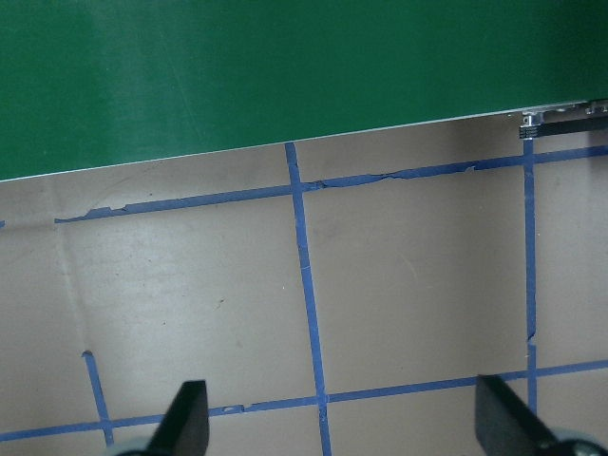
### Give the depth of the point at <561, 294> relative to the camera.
~47.8 centimeters

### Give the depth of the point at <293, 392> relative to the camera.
~49.6 centimeters

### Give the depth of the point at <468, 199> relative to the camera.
~45.5 centimeters

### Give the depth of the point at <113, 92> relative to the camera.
~35.7 centimeters

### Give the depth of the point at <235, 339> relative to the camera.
~48.2 centimeters

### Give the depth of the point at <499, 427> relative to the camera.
~12.7 centimeters

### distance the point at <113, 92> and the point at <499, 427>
~35.5 centimeters

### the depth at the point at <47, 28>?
~34.7 centimeters

